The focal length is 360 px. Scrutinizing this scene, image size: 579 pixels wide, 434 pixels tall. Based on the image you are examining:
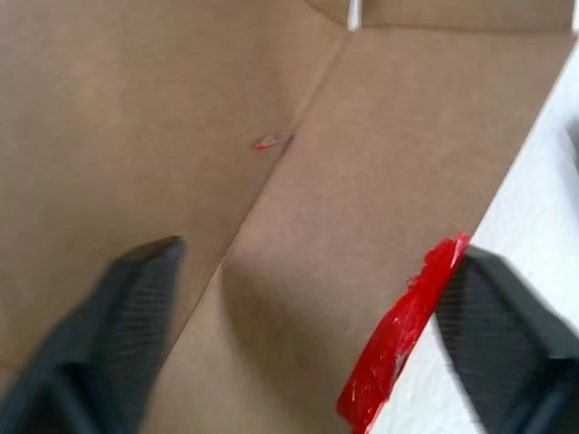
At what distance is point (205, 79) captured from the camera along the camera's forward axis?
11.7 cm

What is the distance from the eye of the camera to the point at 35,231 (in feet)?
0.314

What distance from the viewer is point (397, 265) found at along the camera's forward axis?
0.299 ft

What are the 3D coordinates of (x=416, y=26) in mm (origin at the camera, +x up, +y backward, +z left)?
(66, -123, -47)

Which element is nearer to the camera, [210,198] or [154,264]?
[154,264]

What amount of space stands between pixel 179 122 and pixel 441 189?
3.15 inches

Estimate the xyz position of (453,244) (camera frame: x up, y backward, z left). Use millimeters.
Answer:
(-6, -78, -37)

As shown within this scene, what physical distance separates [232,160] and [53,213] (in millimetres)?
54

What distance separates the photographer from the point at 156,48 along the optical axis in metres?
0.111

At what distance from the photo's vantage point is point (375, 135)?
0.373 feet

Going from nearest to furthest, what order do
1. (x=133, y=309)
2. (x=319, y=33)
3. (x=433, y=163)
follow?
(x=133, y=309) → (x=433, y=163) → (x=319, y=33)

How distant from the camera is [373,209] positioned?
9.9 cm

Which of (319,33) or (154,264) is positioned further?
(319,33)

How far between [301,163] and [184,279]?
0.053 m

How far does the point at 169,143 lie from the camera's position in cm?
11.0

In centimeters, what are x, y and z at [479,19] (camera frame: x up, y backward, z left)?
(6.1, -10.9, -6.1)

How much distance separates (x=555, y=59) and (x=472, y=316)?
0.255 feet

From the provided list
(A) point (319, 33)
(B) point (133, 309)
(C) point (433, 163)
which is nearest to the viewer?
(B) point (133, 309)

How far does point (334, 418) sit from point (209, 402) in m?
0.038

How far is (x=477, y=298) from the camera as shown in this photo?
75 mm

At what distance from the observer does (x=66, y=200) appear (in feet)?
0.325
